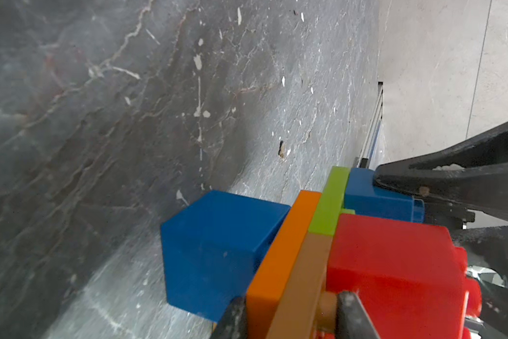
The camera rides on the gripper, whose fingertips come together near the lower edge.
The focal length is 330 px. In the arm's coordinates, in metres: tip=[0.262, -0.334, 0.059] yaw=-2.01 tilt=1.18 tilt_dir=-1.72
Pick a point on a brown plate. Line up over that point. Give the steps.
Brown plate: pixel (295, 338)
Going straight down, the gripper lands at: (195, 286)
Error right in the image ≈ -0.022 m (measured in the arm's xy plane; from this camera angle, the point appears right of the landing spot)
Error up in the image ≈ 0.015 m (measured in the arm's xy plane; from this camera angle, the point appears below the landing spot)
Image right, in the arm's axes = (cos(yaw), sin(yaw)) = (cos(-2.01), sin(-2.01)) = (-0.425, -0.905)
Image up, in the arm's axes = (-sin(yaw), cos(yaw)) = (0.905, -0.425)
Move = error right × image right + error up × image up = -0.022 × (-0.425, -0.905) + 0.015 × (0.905, -0.425) = (0.023, 0.014) m
Goal = tip + move = (0.262, -0.334) + (0.023, 0.014) = (0.285, -0.320) m
Distance to move = √(0.023² + 0.014²) = 0.027 m
Lined up already (within 0.02 m)? 0.027 ≥ 0.02, so no
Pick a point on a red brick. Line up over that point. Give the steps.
Red brick: pixel (395, 297)
Going straight down, the gripper lands at: (195, 286)
Error right in the image ≈ 0.007 m
Error up in the image ≈ 0.009 m (measured in the arm's xy plane; from this camera angle, the point appears below the landing spot)
Image right, in the arm's axes = (cos(yaw), sin(yaw)) = (cos(-2.01), sin(-2.01)) = (-0.425, -0.905)
Image up, in the arm's axes = (-sin(yaw), cos(yaw)) = (0.905, -0.425)
Move = error right × image right + error up × image up = 0.007 × (-0.425, -0.905) + 0.009 × (0.905, -0.425) = (0.005, -0.010) m
Goal = tip + move = (0.262, -0.334) + (0.005, -0.010) = (0.267, -0.344) m
Distance to move = √(0.005² + (-0.010)²) = 0.011 m
Lined up already (within 0.02 m)? 0.011 < 0.02, so yes
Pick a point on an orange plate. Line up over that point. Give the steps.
Orange plate: pixel (280, 258)
Going straight down, the gripper lands at: (195, 286)
Error right in the image ≈ 0.000 m
Error up in the image ≈ 0.017 m
Image right, in the arm's axes = (cos(yaw), sin(yaw)) = (cos(-2.01), sin(-2.01)) = (-0.425, -0.905)
Image up, in the arm's axes = (-sin(yaw), cos(yaw)) = (0.905, -0.425)
Move = error right × image right + error up × image up = 0.000 × (-0.425, -0.905) + 0.017 × (0.905, -0.425) = (0.015, -0.007) m
Goal = tip + move = (0.262, -0.334) + (0.015, -0.007) = (0.277, -0.341) m
Distance to move = √(0.015² + (-0.007)²) = 0.017 m
Lined up already (within 0.02 m)? 0.017 < 0.02, so yes
